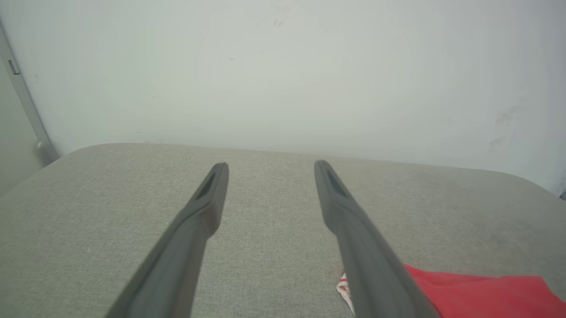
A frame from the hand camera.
If I'm looking through this camera, how far away is the spot at pixel (229, 229)? Roughly is fine. -> ~273 mm
How far is the spot at pixel (233, 305) from me, looking through this camera? Roughly is fine. -> ~200 mm
Estimate depth: the spot at pixel (178, 27). Roughly is fine. -> ~508 mm
nearer the camera? the spot at pixel (60, 227) or the spot at pixel (112, 55) -> the spot at pixel (60, 227)
How far into the scene is the spot at pixel (296, 23), counting from the camera? Roughly is fine. -> ~510 mm
Please verify whether the lens is less than 1000 mm from the spot at pixel (462, 27). -> yes
Quick check: how far is the spot at pixel (462, 27) from the spot at pixel (178, 27)? Roughly is fine. -> ~699 mm
